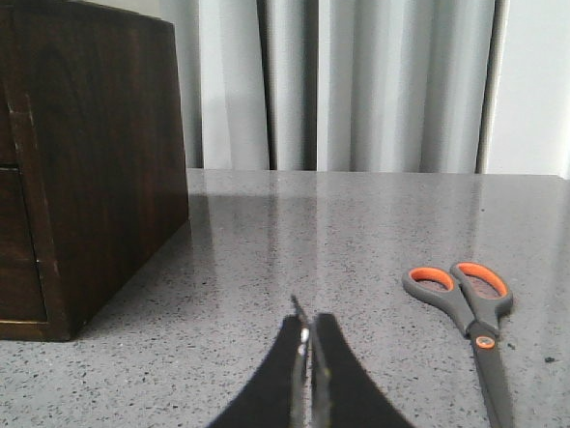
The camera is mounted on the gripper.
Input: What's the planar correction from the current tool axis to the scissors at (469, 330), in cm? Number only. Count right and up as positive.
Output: (10.3, -10.5)
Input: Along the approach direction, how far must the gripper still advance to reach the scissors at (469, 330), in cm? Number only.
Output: 16.3
